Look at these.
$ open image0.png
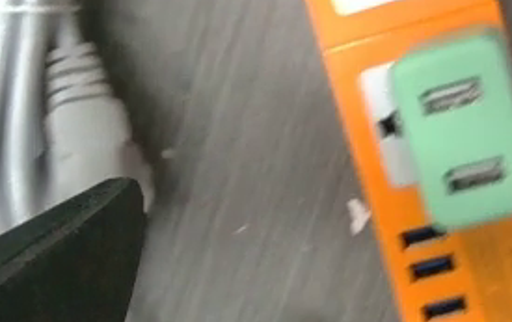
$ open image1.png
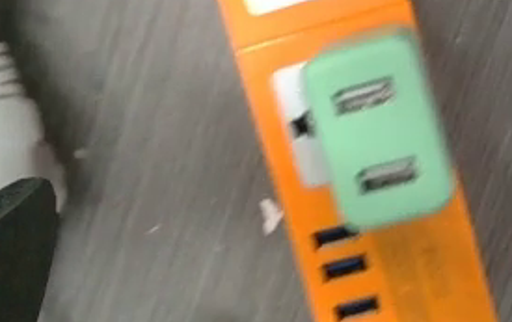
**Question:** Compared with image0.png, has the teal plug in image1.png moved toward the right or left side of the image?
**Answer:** left

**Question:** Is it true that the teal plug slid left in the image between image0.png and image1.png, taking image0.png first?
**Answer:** yes

